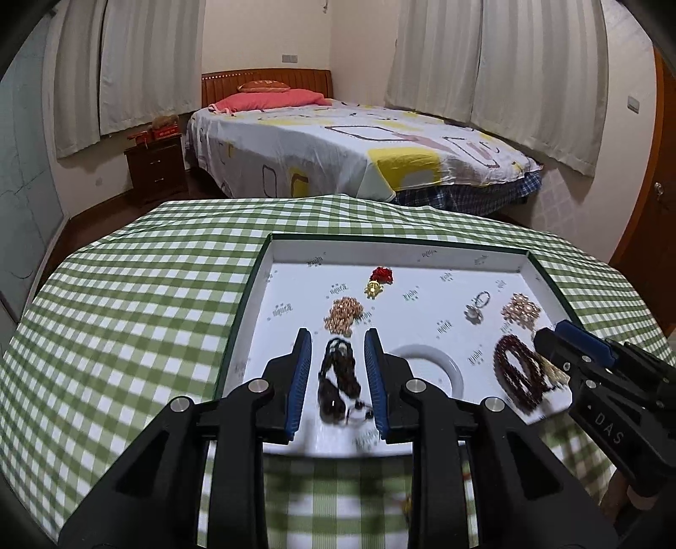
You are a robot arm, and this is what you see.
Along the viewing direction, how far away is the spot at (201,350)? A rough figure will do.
about 19 cm

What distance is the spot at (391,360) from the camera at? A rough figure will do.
about 9 cm

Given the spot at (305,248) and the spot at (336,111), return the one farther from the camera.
the spot at (336,111)

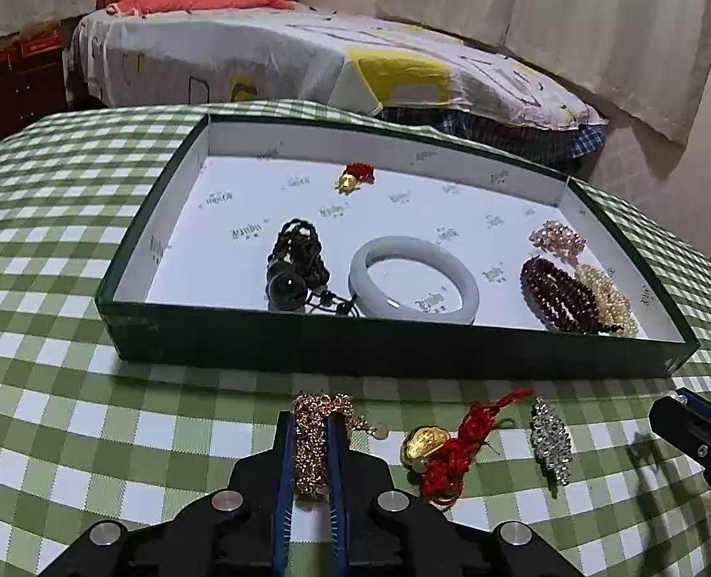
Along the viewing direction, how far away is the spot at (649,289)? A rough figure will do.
about 24 cm

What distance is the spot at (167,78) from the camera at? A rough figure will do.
about 80 cm

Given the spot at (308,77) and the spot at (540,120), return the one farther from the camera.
the spot at (540,120)

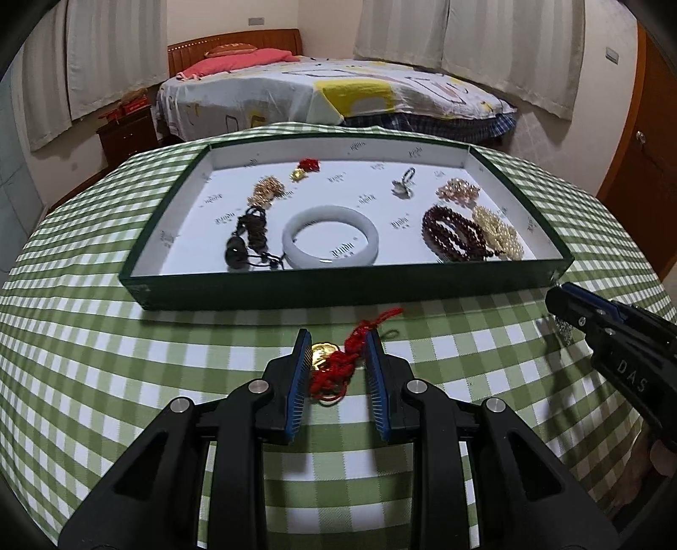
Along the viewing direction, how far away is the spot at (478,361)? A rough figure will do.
about 13 cm

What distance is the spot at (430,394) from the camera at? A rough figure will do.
about 7 cm

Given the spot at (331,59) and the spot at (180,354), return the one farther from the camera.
the spot at (331,59)

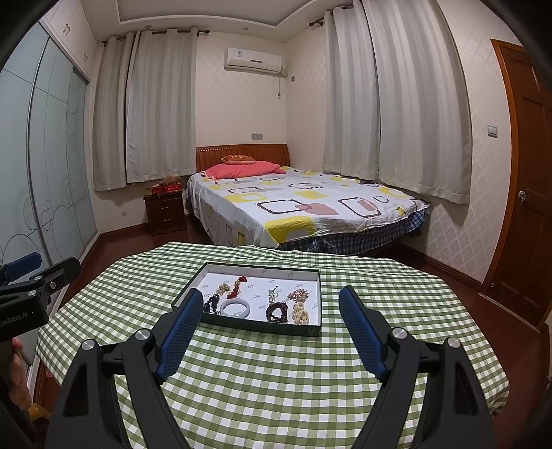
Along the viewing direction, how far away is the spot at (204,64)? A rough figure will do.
about 208 cm

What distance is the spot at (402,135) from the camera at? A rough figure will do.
about 140 cm

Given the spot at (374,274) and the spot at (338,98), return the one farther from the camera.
the spot at (338,98)

